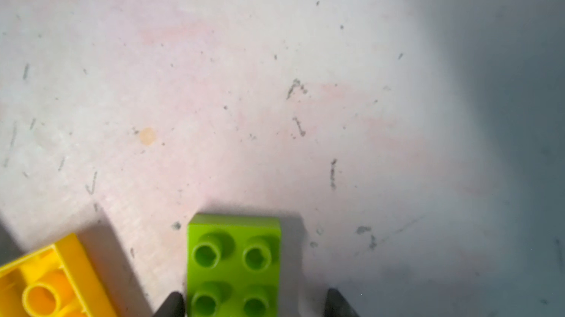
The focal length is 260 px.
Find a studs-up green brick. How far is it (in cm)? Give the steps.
Position in the image: (232, 244)
Edges: (187, 294), (277, 296)
Span in the image = √((277 - 187)² + (296 - 294)²) = 90 px
Actual span ≈ 3.0 cm
Depth = focal length · actual span / span in the image = 260 · 3.0 / 90 = 8.7 cm
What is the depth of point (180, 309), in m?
0.088
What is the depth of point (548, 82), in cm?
8.4
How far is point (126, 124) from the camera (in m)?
0.091
